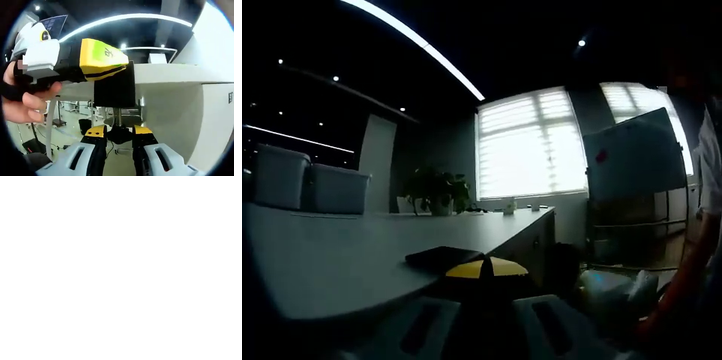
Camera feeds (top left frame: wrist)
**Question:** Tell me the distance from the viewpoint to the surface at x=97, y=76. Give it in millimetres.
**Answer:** 73 millimetres

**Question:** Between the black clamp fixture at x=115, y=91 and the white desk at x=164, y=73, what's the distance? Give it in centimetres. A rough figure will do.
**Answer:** 6 centimetres

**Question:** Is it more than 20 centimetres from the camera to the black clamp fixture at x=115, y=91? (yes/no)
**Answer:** no

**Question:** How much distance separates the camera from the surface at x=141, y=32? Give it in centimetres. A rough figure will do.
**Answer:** 215 centimetres

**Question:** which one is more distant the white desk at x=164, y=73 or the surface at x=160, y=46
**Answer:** the surface at x=160, y=46

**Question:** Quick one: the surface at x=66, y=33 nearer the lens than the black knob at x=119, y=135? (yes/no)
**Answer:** no

